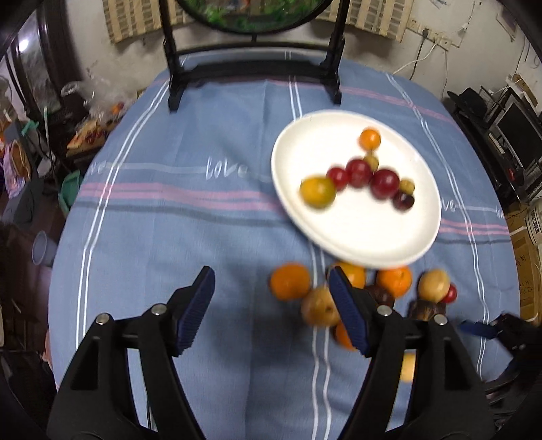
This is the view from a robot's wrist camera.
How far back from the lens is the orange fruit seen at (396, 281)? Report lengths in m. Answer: I'd say 0.187 metres.
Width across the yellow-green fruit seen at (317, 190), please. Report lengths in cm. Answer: 4.2 centimetres or so.
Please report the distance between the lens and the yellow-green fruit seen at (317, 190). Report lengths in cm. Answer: Depth: 22.3 centimetres.
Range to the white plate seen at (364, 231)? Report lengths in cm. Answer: 23.8 centimetres from the camera.
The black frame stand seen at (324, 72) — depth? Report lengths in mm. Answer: 373 millimetres from the camera.
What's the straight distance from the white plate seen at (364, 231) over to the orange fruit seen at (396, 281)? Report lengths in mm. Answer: 75 millimetres
